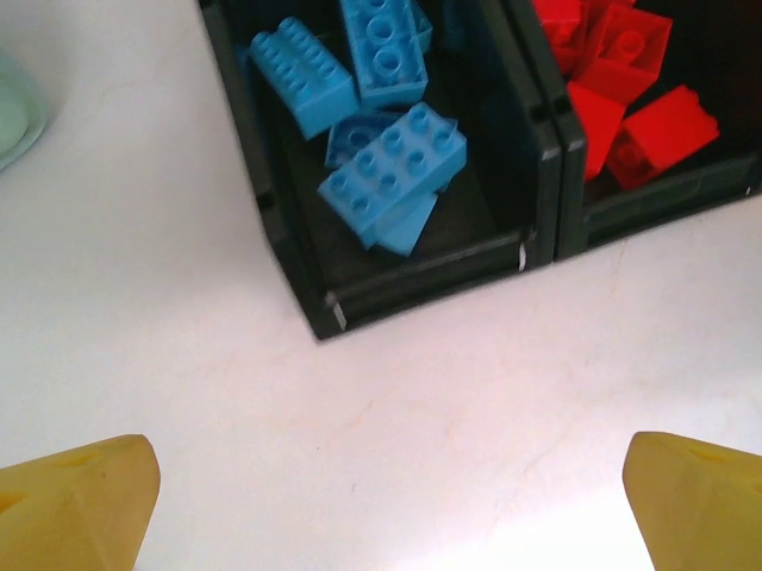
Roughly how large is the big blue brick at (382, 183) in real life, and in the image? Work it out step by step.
True size ≈ 6.6 cm
Edges: (341, 218), (452, 126)
Size in pixels = sqrt((452 - 341)^2 + (218 - 126)^2) = 144 px
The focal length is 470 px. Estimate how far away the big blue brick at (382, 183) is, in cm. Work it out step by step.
Distance from the camera = focal length * true size / size in pixels = 470 * 6.6 / 144 = 21.5 cm
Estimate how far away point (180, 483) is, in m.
0.238
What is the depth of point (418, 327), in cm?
25.0
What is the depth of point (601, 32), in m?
0.226
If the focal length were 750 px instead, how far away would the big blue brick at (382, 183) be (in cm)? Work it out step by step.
Distance from the camera = focal length * true size / size in pixels = 750 * 6.6 / 144 = 34.4 cm
